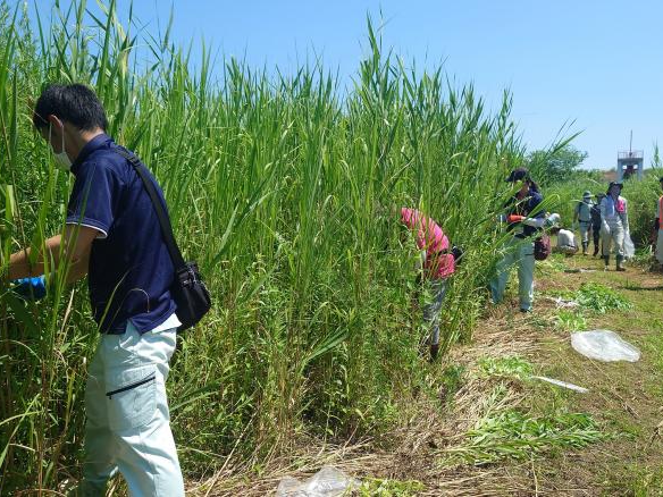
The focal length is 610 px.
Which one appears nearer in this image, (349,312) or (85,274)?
(85,274)

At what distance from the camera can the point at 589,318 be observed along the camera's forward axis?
6.70 metres

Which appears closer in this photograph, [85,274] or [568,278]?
[85,274]

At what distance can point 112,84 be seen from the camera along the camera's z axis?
235 centimetres

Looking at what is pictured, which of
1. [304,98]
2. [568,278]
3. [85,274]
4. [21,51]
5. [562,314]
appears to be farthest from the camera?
[568,278]

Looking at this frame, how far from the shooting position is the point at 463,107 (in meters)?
4.53

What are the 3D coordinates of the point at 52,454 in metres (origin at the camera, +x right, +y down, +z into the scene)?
(-0.91, 0.67, 2.02)

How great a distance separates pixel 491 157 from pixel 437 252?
1.28m

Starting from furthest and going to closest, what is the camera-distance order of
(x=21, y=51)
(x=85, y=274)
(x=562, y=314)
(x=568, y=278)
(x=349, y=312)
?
(x=568, y=278) > (x=562, y=314) > (x=349, y=312) > (x=21, y=51) > (x=85, y=274)

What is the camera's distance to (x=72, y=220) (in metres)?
1.86

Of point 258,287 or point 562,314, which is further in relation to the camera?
point 562,314

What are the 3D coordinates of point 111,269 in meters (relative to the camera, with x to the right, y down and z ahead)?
(-0.73, 0.07, 2.05)

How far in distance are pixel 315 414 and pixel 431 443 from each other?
0.68 m

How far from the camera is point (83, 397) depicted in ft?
7.70

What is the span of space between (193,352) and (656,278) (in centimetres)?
936

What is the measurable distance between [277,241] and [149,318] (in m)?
1.12

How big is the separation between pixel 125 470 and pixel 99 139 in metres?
1.13

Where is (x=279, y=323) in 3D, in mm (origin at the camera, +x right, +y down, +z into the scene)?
(-241, 354, 2872)

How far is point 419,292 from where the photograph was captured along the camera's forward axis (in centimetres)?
371

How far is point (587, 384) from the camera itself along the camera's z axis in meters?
4.63

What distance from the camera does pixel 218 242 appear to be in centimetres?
279

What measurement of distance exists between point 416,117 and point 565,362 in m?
2.57

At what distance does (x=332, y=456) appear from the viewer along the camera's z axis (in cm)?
311
